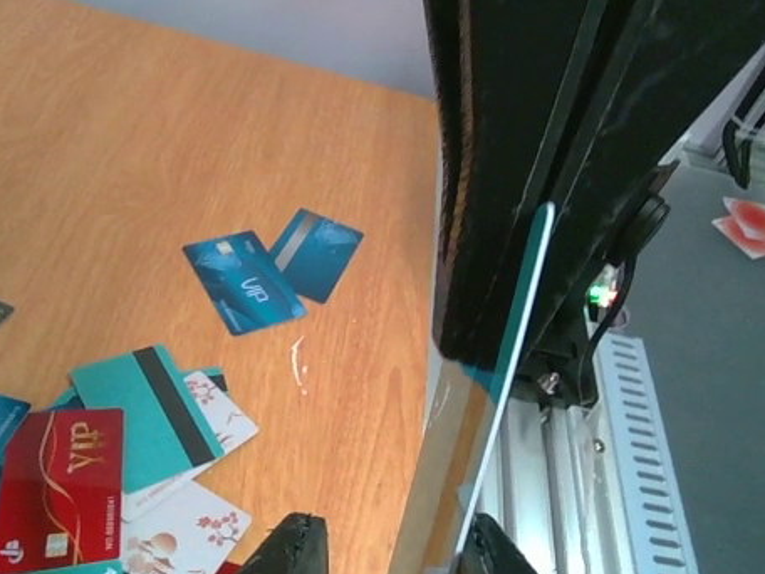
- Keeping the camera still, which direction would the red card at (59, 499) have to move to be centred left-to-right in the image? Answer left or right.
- Right.
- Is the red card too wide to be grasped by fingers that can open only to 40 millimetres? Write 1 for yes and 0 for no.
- 1
